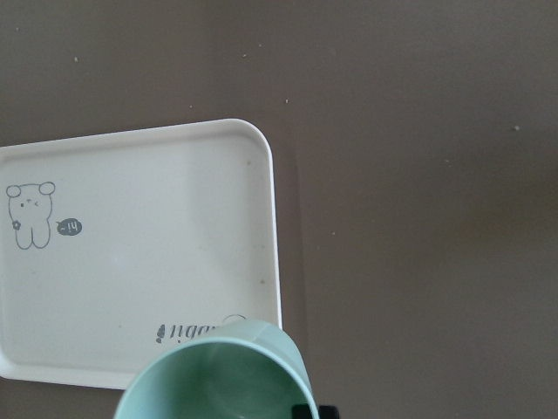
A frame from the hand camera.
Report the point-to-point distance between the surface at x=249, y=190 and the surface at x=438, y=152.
Approx. 5.7 in.

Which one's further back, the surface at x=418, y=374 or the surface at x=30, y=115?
The surface at x=30, y=115.

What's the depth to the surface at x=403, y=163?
Approx. 11.6 in.

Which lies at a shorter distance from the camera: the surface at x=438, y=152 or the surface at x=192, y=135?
The surface at x=438, y=152.

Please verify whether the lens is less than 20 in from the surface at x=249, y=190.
Yes.

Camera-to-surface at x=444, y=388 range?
Approx. 11.3 in.

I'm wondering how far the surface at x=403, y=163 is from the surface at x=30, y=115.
Approx. 13.7 in.

